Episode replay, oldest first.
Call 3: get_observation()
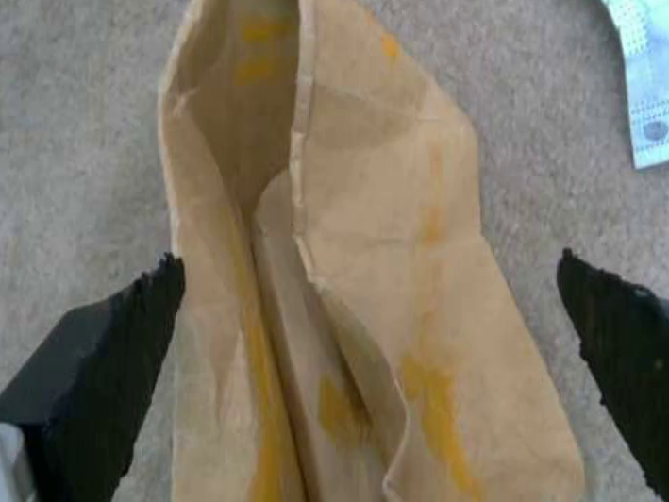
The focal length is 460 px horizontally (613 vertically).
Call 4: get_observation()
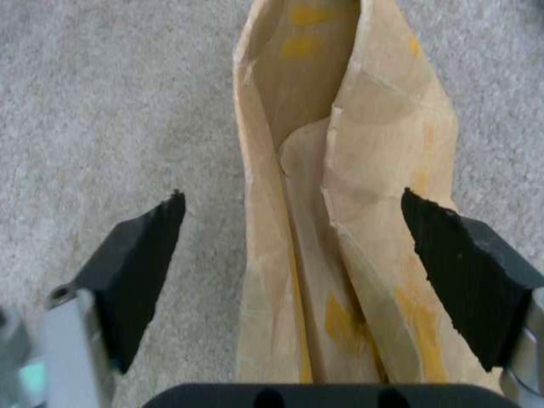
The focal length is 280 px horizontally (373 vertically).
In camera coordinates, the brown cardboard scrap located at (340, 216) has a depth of 4.8 inches.
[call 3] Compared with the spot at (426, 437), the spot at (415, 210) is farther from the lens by 1.3 inches.
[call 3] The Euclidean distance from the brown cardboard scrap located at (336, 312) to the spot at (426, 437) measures 1.6 inches.
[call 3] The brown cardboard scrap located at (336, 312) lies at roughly 6.1 inches from the camera.
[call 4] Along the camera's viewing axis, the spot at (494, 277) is 3.1 inches out.
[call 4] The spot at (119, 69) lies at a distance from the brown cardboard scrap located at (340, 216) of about 6.7 inches.
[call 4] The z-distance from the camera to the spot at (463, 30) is 6.2 inches.
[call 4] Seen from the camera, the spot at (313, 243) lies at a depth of 5.5 inches.
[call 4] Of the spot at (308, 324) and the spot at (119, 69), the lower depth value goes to the spot at (308, 324).
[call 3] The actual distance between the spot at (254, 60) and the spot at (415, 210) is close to 2.8 inches.
